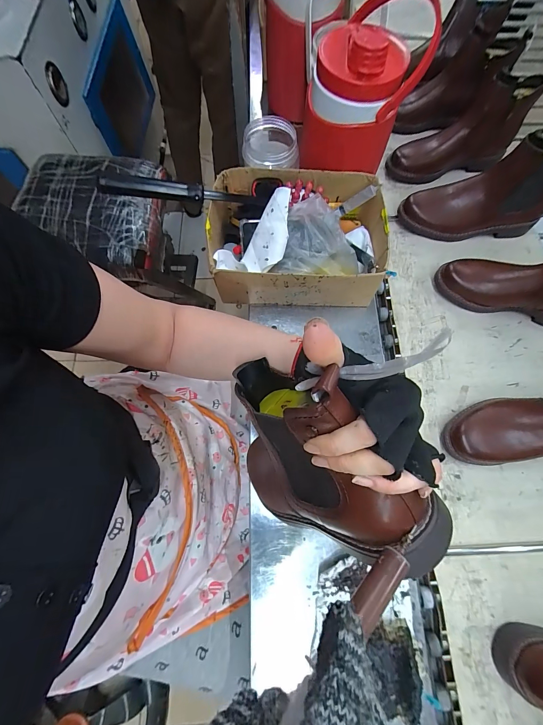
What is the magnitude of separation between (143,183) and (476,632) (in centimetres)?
80.3

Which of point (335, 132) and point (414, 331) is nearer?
point (335, 132)

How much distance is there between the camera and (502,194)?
539 millimetres

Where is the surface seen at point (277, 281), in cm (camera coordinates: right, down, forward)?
(0.9, -12.2, 45.7)

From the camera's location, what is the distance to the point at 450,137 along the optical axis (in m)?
0.599

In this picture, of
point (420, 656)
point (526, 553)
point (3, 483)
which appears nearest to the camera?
point (3, 483)

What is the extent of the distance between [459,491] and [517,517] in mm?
95

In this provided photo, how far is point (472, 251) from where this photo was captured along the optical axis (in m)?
0.595

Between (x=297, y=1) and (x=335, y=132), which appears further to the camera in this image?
(x=297, y=1)

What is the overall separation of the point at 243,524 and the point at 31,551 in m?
0.374

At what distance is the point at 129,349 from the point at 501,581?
0.599m

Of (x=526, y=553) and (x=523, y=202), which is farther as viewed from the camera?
(x=523, y=202)

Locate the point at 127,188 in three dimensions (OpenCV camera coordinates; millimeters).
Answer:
(-216, -262, 458)

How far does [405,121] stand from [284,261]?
50.6cm

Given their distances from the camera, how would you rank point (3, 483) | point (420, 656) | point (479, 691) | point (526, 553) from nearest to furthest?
point (3, 483)
point (420, 656)
point (479, 691)
point (526, 553)

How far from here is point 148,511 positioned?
0.315 m

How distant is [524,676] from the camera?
360 millimetres

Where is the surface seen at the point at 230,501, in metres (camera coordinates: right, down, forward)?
(-0.061, 0.210, 0.460)

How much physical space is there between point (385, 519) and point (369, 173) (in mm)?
522

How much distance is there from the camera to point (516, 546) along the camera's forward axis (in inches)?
17.99

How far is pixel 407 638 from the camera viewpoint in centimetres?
33.8

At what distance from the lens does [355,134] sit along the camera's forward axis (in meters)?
0.433

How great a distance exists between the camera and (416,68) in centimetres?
38.6
